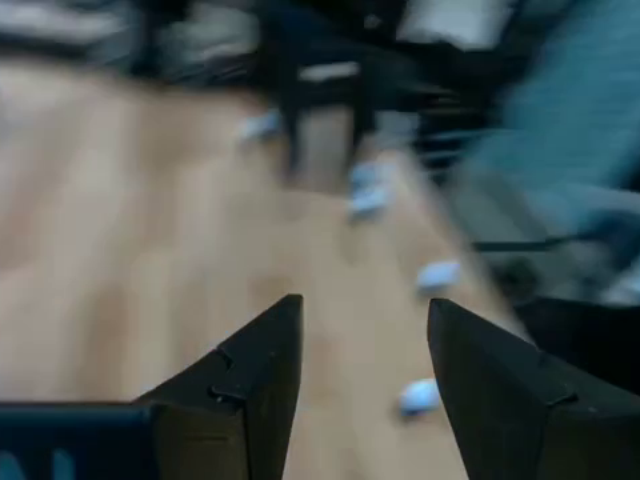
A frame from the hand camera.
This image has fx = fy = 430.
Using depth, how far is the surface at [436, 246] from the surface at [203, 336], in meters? A string stretched from the surface at [436, 246] to the surface at [203, 336] would measure 0.307m.
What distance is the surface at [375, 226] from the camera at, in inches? The depth of the surface at [375, 226] is 20.9in.
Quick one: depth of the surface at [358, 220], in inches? The surface at [358, 220] has a depth from the camera of 20.7in.
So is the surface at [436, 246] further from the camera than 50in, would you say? no
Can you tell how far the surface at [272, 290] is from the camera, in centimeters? Seen from the camera, the surface at [272, 290] lies at a depth of 40.9cm.
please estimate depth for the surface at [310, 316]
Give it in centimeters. The surface at [310, 316] has a depth from the camera of 39.8cm.
